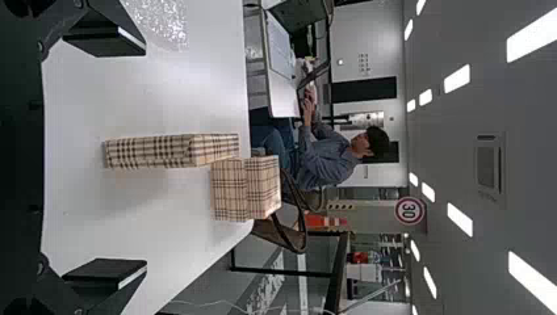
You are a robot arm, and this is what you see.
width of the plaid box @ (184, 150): 0.029 metres
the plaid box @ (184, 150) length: 0.138 metres
